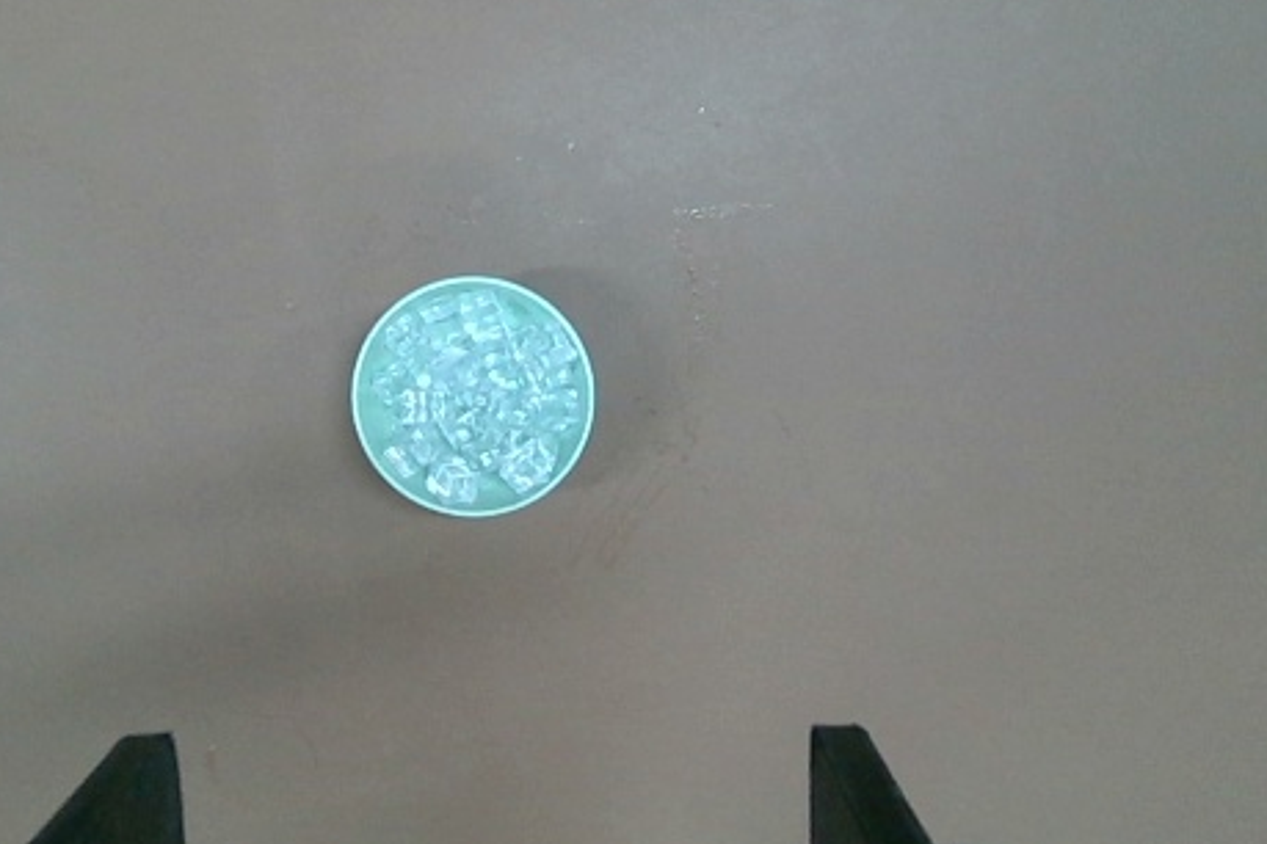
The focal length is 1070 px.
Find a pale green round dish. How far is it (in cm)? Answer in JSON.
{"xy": [470, 376], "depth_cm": 60.8}
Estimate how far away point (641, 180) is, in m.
0.631
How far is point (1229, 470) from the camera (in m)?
0.654
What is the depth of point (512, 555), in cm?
65.5
